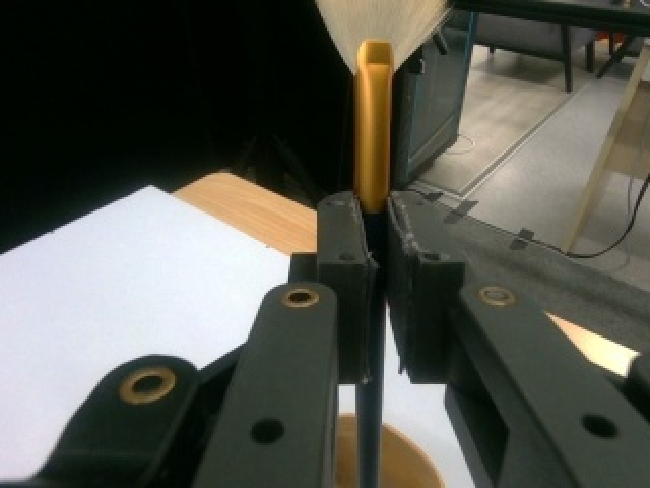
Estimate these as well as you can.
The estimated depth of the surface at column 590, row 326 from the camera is 1.31 meters.
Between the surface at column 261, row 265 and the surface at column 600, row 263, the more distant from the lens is the surface at column 600, row 263.
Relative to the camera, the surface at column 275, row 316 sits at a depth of 0.07 meters.
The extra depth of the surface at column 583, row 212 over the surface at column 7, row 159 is 0.62 meters.
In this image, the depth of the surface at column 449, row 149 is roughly 2.23 meters.
